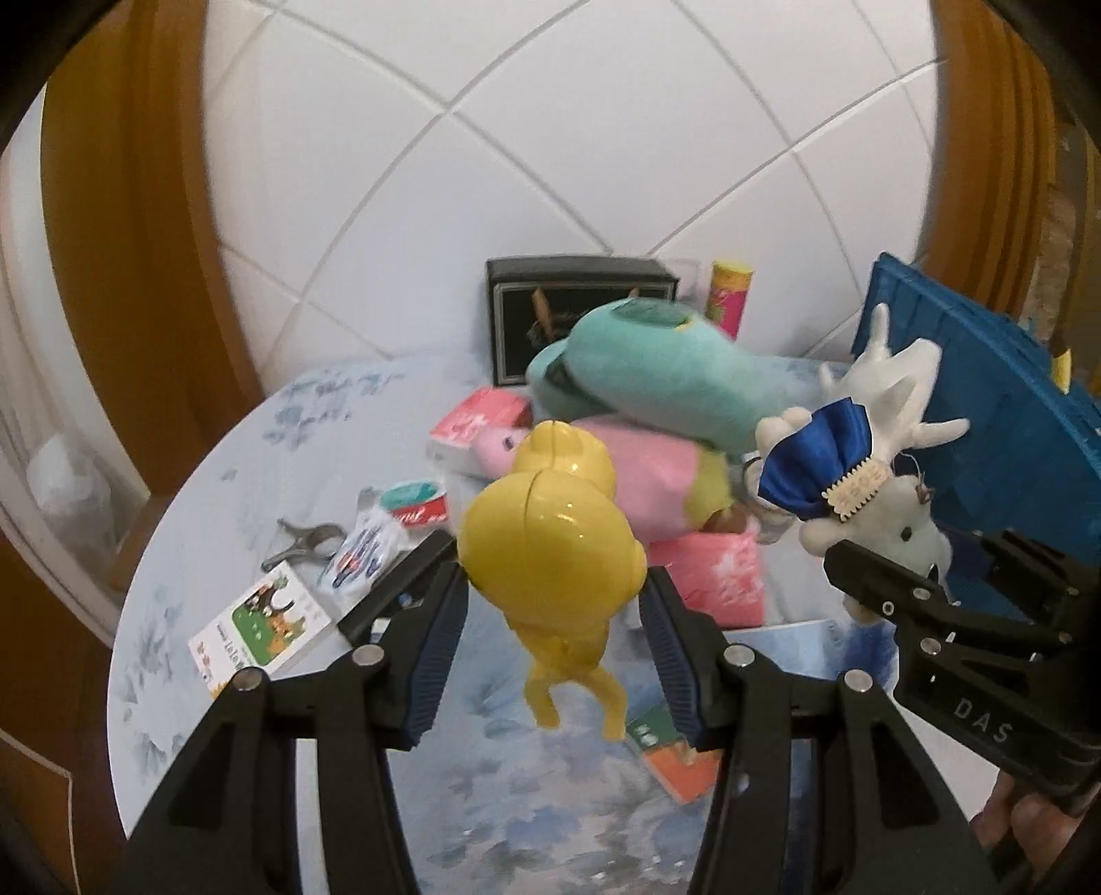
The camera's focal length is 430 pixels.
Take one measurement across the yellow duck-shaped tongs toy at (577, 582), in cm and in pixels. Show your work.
True size: about 4.0 cm
Edge pixels: (500, 611), (645, 557)
Size in pixels = sqrt((645 - 500)^2 + (611 - 557)^2) = 155 px
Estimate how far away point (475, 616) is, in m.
0.366
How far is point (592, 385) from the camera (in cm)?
33.4
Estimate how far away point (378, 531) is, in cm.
38.5
